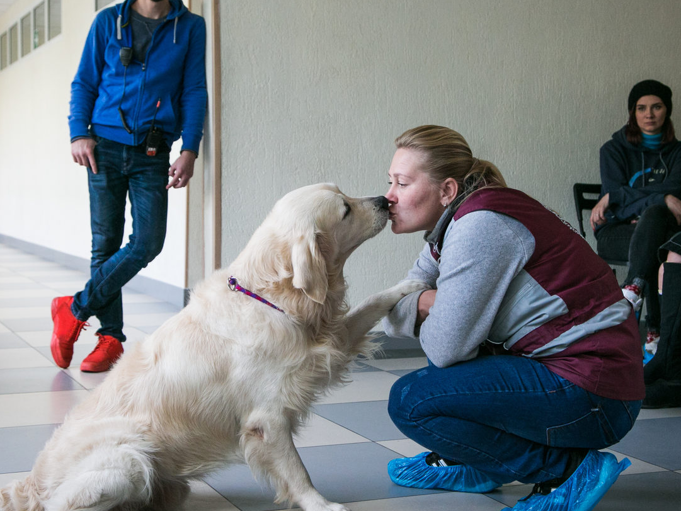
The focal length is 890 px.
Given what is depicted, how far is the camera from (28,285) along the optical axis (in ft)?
23.6

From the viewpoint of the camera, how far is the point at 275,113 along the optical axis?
4022 millimetres

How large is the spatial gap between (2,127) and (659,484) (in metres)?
11.5

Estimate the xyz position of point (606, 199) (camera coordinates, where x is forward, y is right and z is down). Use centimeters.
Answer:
(425, 128, -27)

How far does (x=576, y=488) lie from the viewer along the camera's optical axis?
6.62ft

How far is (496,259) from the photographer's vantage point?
6.37ft

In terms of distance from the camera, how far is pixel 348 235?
2097 mm

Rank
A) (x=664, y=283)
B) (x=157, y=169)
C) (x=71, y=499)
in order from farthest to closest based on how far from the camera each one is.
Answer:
1. (x=157, y=169)
2. (x=664, y=283)
3. (x=71, y=499)

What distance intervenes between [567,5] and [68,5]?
5.94 m

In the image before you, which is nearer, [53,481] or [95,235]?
[53,481]

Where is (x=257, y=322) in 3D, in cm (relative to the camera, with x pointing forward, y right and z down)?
(201, -19, 15)

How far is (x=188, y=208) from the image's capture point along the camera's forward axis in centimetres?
504

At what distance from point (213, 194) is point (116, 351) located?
0.80m

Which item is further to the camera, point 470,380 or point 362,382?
point 362,382

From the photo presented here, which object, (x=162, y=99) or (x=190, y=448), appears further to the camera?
(x=162, y=99)

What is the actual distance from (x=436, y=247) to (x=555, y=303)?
0.37 m

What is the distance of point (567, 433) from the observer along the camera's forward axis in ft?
6.56

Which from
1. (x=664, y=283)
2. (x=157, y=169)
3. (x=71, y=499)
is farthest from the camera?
(x=157, y=169)

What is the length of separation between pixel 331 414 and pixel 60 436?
126 centimetres

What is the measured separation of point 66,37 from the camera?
8.80 m

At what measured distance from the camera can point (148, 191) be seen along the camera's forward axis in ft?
12.7

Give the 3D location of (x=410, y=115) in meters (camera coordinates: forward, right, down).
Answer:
(4.24, 0.33, -0.67)

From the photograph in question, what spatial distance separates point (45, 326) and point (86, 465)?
3.33 m
